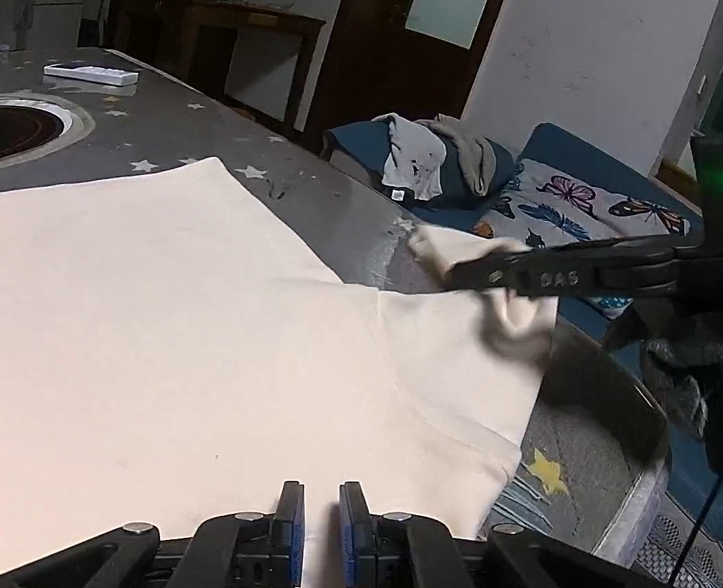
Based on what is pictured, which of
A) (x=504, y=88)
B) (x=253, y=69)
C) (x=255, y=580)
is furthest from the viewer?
(x=253, y=69)

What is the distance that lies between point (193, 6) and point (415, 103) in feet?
3.686

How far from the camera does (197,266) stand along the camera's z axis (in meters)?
0.260

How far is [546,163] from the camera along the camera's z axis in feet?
5.257

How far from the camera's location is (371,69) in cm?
249.1

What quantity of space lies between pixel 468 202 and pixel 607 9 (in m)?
0.946

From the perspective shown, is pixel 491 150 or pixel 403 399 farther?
pixel 491 150

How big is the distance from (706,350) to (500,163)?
146.6cm

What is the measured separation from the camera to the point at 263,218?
0.324m

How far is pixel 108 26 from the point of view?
3.648 m

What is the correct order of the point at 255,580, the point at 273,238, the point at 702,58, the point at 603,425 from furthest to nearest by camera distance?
1. the point at 702,58
2. the point at 273,238
3. the point at 603,425
4. the point at 255,580

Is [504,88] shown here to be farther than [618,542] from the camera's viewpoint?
Yes

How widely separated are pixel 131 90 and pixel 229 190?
38.7 cm

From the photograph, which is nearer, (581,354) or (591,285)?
(591,285)

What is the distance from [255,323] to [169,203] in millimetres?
130

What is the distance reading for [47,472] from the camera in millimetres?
134

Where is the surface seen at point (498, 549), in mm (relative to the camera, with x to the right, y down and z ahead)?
(26, 46, 83)

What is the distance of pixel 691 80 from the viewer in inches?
53.81

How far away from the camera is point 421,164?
4.161 ft

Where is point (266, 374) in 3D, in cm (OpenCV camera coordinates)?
(-3.9, 3.3, 20.6)

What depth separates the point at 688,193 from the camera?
1.527 metres

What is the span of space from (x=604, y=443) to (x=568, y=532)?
8.0 cm

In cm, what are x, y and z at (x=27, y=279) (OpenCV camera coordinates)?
(-16.0, -1.2, 20.9)
